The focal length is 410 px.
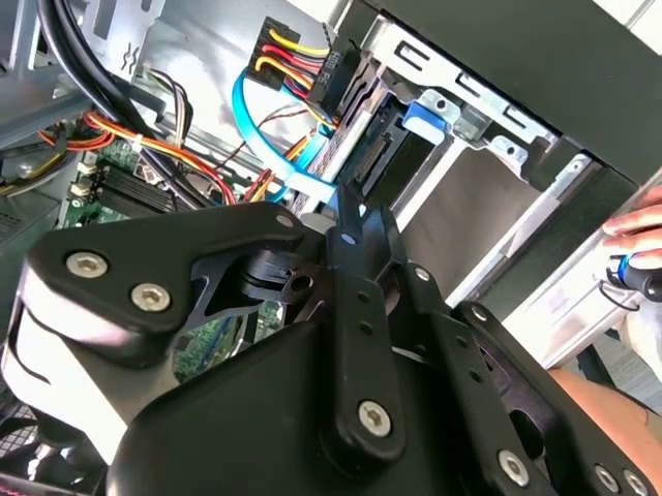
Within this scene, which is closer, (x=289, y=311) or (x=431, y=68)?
(x=289, y=311)

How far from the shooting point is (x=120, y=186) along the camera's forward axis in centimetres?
32.2

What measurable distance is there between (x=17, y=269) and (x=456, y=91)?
350mm

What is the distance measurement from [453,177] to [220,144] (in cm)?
18.2

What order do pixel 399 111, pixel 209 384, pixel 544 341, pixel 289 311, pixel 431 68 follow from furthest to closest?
pixel 544 341
pixel 399 111
pixel 431 68
pixel 289 311
pixel 209 384

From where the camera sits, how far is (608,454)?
8.5cm

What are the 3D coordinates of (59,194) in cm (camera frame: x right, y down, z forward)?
(-22.9, -4.3, 34.2)

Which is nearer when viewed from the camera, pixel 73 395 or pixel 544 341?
pixel 73 395

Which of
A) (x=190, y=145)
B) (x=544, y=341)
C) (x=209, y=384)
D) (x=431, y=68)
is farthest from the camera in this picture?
(x=544, y=341)

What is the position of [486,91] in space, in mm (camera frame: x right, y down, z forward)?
(55, -55, 144)

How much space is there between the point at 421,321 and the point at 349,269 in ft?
0.07

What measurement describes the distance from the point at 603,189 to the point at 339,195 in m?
0.10

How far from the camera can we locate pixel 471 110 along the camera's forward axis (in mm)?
160

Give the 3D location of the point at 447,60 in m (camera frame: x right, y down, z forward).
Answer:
(0.040, -0.063, 0.138)

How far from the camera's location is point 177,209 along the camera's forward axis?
32.6 centimetres

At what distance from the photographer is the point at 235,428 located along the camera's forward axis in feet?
0.20

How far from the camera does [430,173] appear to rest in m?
0.18

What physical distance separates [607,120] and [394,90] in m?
0.08

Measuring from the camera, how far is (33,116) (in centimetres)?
22.4

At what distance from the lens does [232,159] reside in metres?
0.33

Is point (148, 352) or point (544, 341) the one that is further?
point (544, 341)

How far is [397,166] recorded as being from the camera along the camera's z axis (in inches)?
6.93
